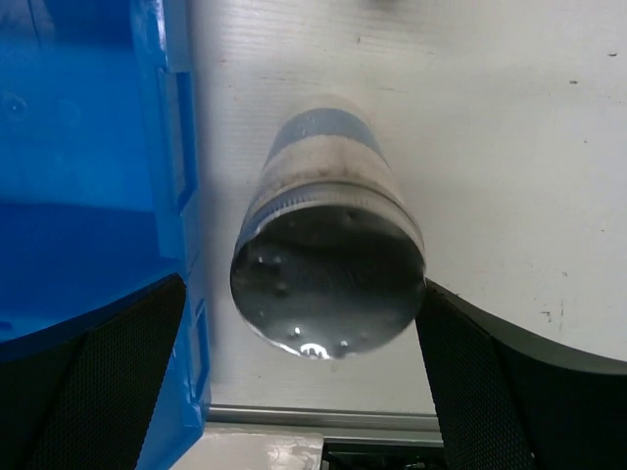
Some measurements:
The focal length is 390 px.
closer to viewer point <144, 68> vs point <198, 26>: point <144, 68>
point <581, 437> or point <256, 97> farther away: point <256, 97>
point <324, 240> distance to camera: 0.101m
